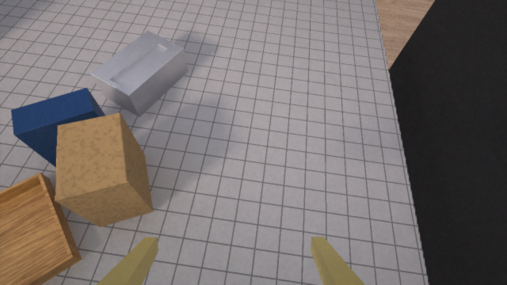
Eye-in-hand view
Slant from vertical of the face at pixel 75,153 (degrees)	90
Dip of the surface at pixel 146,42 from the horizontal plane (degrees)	0
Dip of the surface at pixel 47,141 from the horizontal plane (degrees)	90
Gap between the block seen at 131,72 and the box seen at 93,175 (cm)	5.5
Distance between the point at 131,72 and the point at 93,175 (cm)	15.9
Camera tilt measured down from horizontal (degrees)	59
